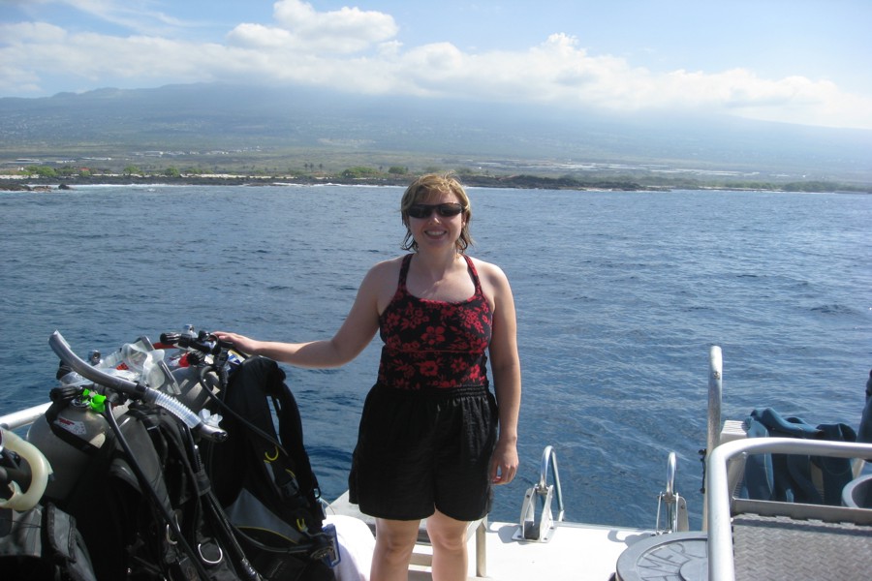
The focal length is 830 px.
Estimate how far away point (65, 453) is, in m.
1.99
